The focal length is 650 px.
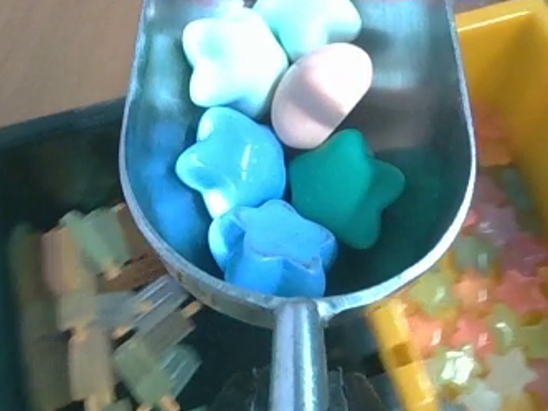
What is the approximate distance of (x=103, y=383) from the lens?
0.27m

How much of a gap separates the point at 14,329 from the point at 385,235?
0.14 m

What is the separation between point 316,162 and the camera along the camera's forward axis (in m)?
0.13

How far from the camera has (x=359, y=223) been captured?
122 millimetres

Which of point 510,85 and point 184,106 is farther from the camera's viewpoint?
point 510,85

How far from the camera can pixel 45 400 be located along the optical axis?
220 millimetres

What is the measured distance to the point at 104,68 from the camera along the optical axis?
34.8cm

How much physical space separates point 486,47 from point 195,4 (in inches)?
6.81

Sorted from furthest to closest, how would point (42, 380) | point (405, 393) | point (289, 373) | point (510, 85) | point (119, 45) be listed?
point (119, 45) > point (510, 85) > point (42, 380) > point (405, 393) > point (289, 373)

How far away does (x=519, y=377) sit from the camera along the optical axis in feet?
0.88

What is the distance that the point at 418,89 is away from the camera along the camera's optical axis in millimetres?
125

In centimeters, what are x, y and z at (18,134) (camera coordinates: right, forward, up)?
(-9.4, 24.1, 2.6)

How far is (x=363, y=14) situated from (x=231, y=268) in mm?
67

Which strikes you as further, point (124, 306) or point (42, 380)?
point (124, 306)

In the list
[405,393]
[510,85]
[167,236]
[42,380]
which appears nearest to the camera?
[167,236]

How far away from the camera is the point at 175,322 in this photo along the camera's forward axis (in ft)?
0.93

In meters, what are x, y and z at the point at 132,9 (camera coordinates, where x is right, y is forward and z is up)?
(-0.080, 0.365, 0.112)

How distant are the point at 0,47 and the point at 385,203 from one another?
0.991ft

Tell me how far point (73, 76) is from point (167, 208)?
25.7 centimetres

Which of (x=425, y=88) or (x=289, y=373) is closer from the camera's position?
(x=289, y=373)

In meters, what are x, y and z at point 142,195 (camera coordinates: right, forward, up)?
(-0.021, 0.107, 0.002)

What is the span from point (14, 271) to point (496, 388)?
19.3 cm

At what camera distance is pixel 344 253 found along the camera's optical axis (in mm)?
124
